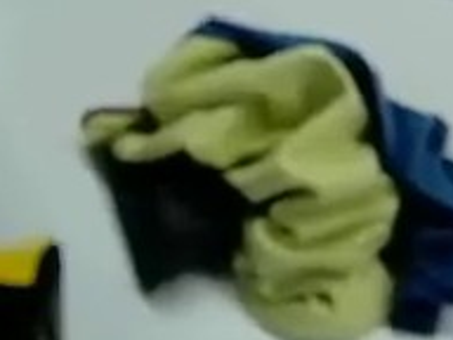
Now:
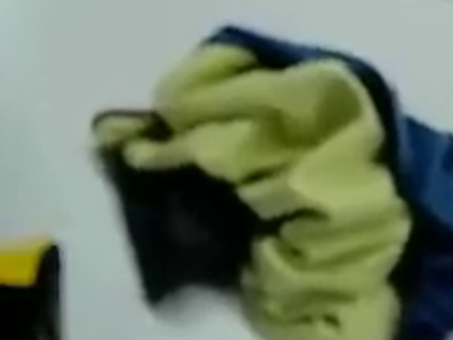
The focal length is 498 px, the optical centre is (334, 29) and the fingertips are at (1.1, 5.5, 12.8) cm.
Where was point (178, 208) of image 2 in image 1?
[168, 199]
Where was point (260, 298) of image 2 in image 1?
[253, 281]
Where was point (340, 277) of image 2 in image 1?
[331, 255]
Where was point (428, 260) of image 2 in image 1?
[419, 234]
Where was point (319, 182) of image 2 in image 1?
[306, 161]
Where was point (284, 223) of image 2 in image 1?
[273, 203]
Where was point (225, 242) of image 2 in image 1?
[215, 225]
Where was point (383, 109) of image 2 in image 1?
[366, 91]
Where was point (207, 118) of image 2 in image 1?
[193, 107]
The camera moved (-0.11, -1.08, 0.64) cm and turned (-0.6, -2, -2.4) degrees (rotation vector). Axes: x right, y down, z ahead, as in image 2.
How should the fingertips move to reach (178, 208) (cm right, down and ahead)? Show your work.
Same point in image 1: (168, 199)
Lens distortion: too large to triangulate
Estimated depth ≈ 23.3 cm
Right of the camera ≈ -7.9 cm
Down from the camera ≈ 9.1 cm
Offset = (right, down, depth) - fingertips = (-7.9, 9.1, 23.3) - (1.1, 5.5, 12.8) = (-9.0, 3.6, 10.5) cm
Between the fingers? no
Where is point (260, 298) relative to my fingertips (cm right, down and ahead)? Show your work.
Same point in image 1: (253, 281)
Lens distortion: too large to triangulate
Estimated depth ≈ 21.3 cm
Right of the camera ≈ -3.5 cm
Down from the camera ≈ 12.9 cm
Offset = (right, down, depth) - fingertips = (-3.5, 12.9, 21.3) - (1.1, 5.5, 12.8) = (-4.6, 7.4, 8.5) cm
Between the fingers? no
